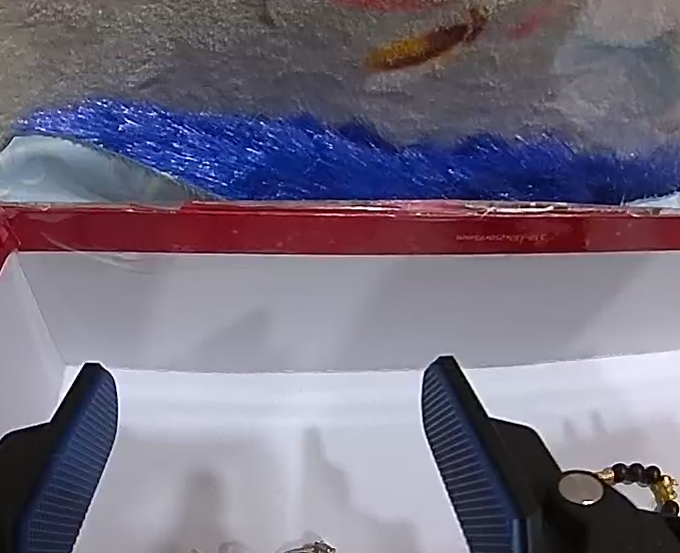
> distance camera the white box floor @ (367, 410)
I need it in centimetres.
Roughly 23.8cm.
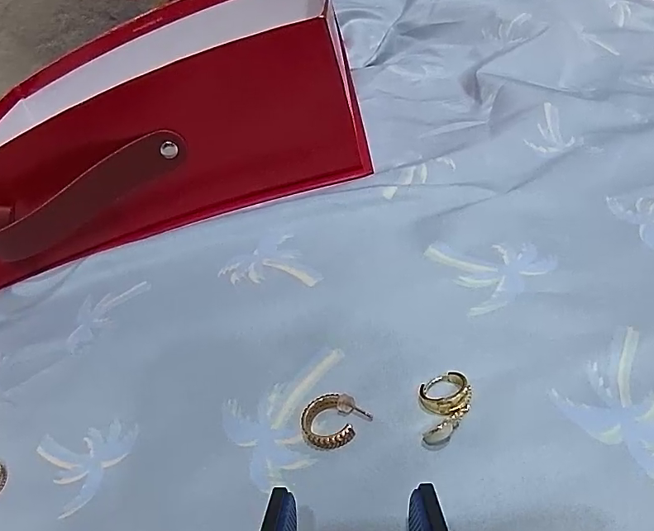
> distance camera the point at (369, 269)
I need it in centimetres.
Roughly 20.7cm.
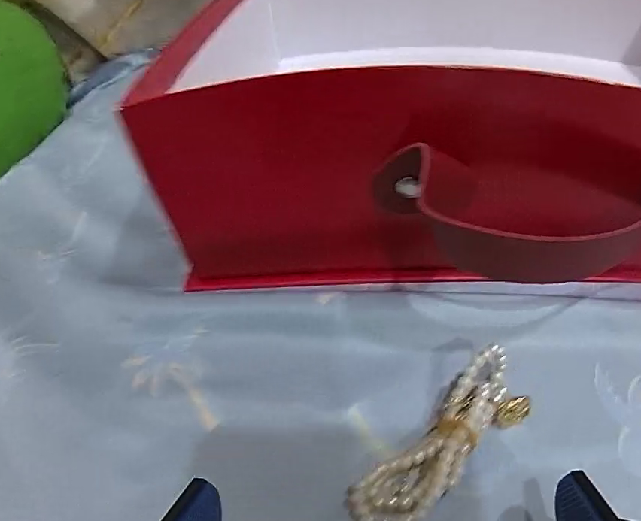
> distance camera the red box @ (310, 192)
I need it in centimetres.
Roughly 16.2cm.
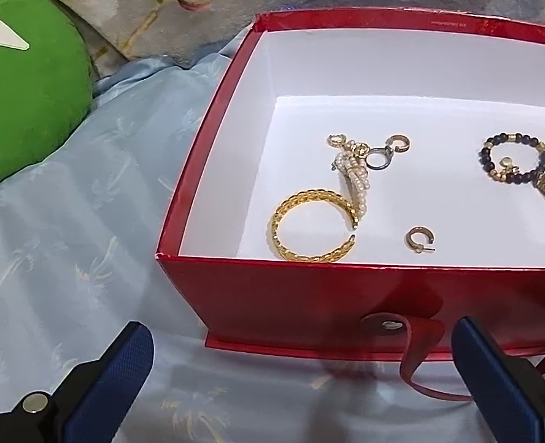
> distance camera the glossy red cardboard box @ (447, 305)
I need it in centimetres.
Roughly 14.1cm.
